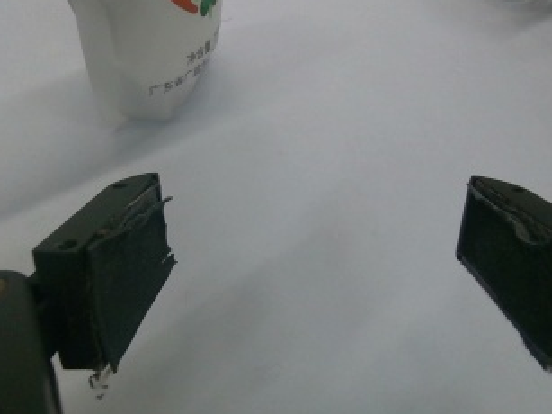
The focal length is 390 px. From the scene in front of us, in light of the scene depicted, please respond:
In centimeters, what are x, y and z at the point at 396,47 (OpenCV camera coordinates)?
(7.9, -10.4, 25.2)

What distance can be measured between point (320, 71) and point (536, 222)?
17.3 centimetres

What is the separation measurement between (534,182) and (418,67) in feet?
0.324

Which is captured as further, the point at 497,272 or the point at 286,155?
the point at 286,155

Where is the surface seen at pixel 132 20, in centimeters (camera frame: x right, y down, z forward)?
(-5.3, -6.9, 14.5)

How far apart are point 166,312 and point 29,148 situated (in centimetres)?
9.5

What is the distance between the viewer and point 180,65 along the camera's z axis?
170 mm

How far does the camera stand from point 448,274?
164 mm

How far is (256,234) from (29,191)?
0.300 feet

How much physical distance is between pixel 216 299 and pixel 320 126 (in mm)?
105

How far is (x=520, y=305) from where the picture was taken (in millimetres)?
80

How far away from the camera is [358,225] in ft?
0.560

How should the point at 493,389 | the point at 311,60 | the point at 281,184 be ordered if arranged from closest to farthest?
the point at 493,389, the point at 281,184, the point at 311,60

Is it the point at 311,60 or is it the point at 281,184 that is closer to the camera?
the point at 281,184

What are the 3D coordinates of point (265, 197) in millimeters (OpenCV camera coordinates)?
(-5, -4, 172)

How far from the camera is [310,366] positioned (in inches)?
5.32

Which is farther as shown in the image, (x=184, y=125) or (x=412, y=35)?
(x=412, y=35)

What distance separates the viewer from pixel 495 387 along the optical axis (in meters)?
0.140

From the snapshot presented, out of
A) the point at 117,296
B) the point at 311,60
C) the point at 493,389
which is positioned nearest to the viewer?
the point at 117,296

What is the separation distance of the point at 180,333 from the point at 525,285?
0.344 ft

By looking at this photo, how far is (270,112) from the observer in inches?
7.93

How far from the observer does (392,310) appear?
151 millimetres

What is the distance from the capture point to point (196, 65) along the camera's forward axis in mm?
180
